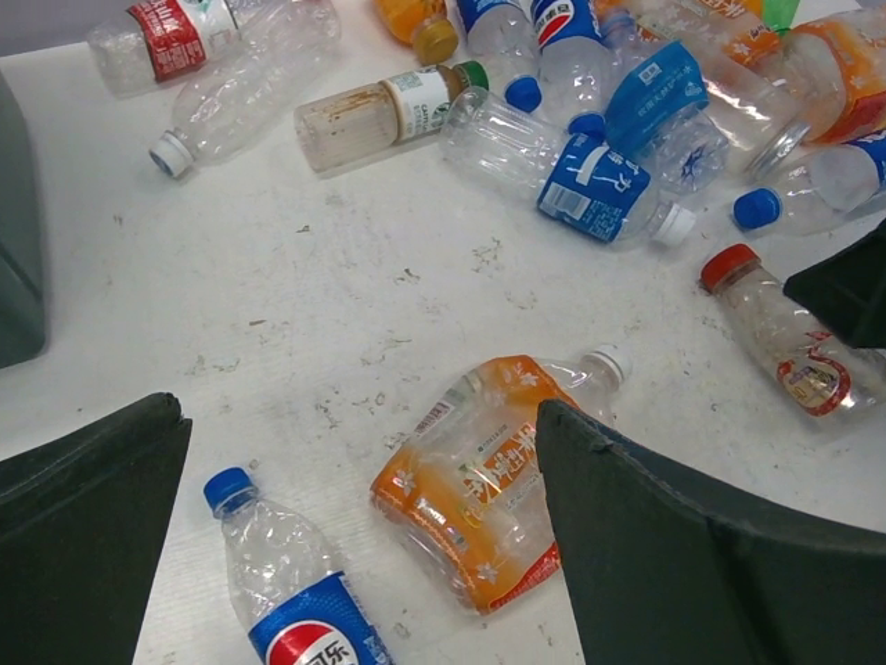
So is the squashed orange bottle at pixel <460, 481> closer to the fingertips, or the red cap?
The squashed orange bottle

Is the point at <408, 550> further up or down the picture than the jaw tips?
Down

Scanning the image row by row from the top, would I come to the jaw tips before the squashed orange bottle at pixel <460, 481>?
Yes

